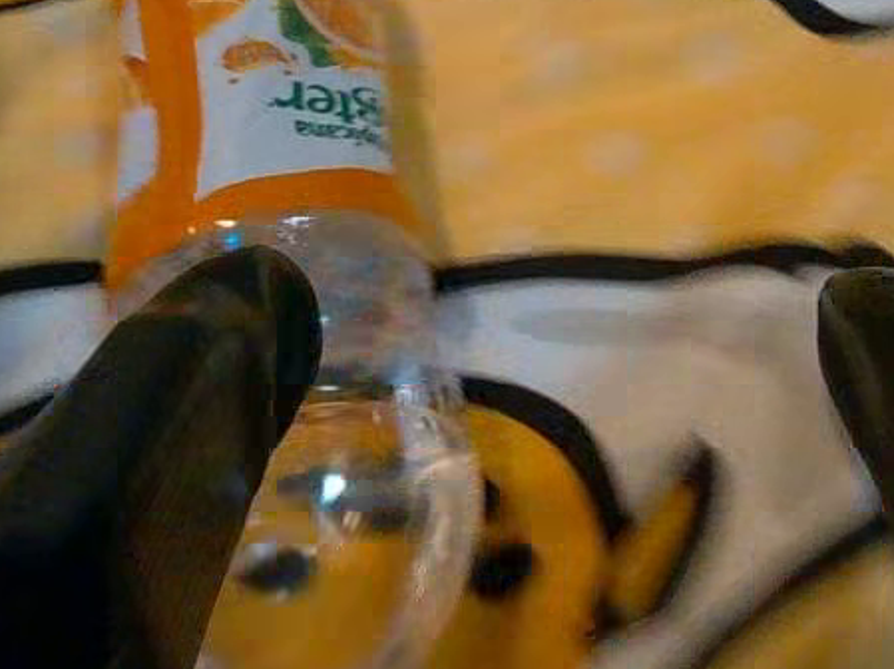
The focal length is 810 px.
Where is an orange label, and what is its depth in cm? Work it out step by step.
Pixel: (249, 6)
Edge pixels: (125, 76), (384, 44)
Apparent span = sqrt((384 - 125)^2 + (76 - 44)^2) = 261 px
Actual span: about 4.9 cm
Depth = focal length * actual span / apparent span = 810 * 4.9 / 261 = 15.2 cm
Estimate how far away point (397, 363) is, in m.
0.126
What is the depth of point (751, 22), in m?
0.197
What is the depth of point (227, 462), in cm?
7.7
